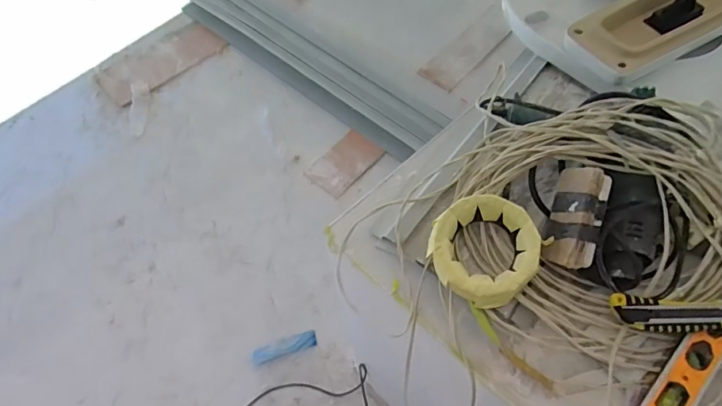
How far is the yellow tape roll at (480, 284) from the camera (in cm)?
55.5
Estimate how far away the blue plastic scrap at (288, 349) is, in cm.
138.7
